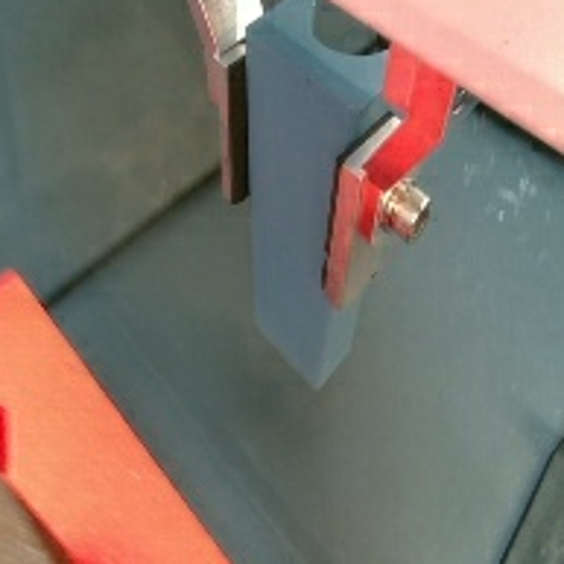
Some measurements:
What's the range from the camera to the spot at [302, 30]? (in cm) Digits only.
13.1
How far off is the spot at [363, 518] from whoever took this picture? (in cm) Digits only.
18.5
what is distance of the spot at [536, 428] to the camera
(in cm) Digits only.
20.8
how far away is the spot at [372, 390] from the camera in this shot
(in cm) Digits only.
21.4
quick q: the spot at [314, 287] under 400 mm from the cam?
Yes
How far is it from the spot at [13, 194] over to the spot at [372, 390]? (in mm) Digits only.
184
